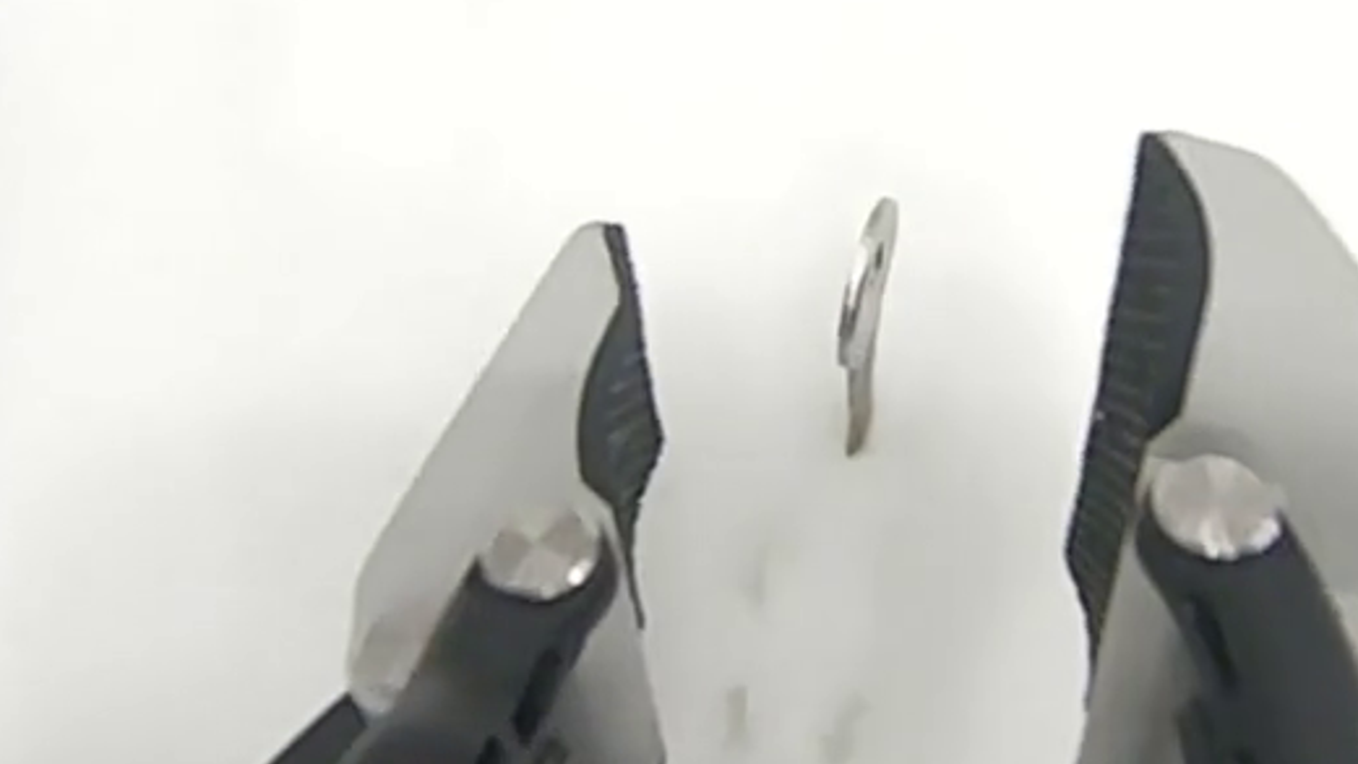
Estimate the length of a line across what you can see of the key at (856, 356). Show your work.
Real size ≈ 3.2 cm
Edges: (844, 454), (878, 198)
Size in pixels = sqrt((878 - 844)^2 + (454 - 198)^2) = 258 px
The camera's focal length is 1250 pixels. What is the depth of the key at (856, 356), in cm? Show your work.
Distance = focal length * real size / size in pixels = 1250 * 3.2 / 258 = 15.5 cm
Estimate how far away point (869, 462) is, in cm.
15.3
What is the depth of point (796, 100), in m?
0.162
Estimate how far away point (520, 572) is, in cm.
8.0
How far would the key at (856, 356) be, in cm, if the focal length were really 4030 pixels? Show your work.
Distance = focal length * real size / size in pixels = 4030 * 3.2 / 258 = 50.0 cm
